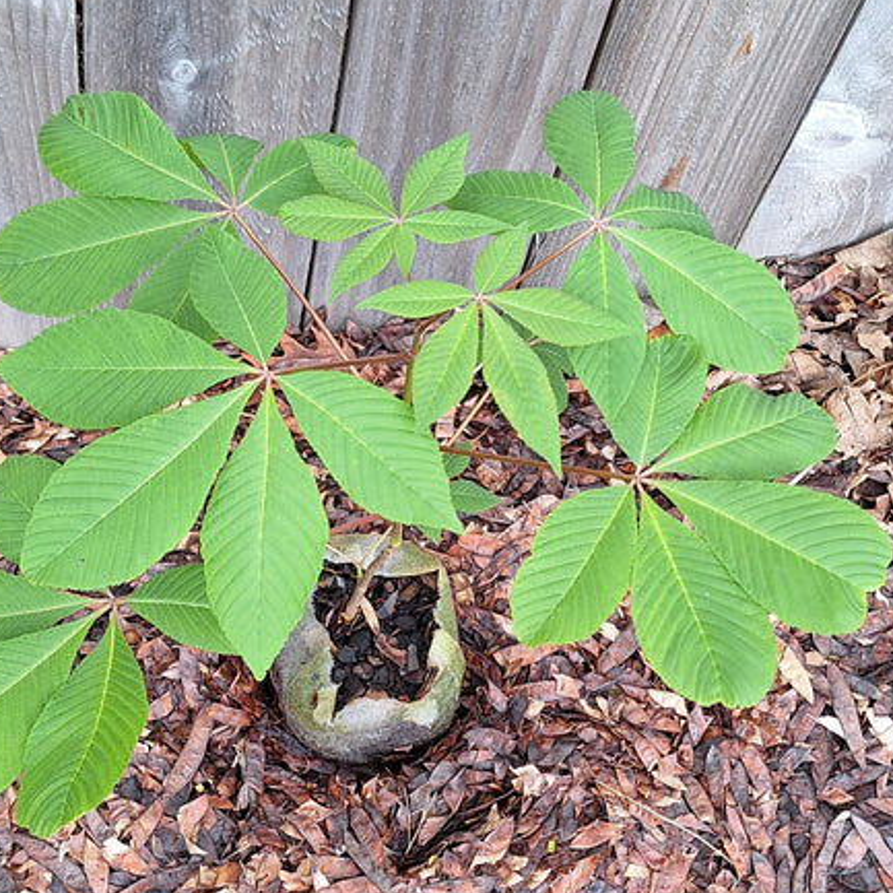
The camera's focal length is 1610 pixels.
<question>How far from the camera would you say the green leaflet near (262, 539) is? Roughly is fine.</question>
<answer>0.71 meters</answer>
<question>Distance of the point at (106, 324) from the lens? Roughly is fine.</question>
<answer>0.74 meters</answer>
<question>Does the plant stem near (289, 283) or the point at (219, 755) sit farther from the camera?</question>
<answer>the point at (219, 755)</answer>
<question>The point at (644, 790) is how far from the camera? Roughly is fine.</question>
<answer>1.05 meters</answer>
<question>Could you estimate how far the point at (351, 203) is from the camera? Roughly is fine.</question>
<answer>0.79 meters</answer>
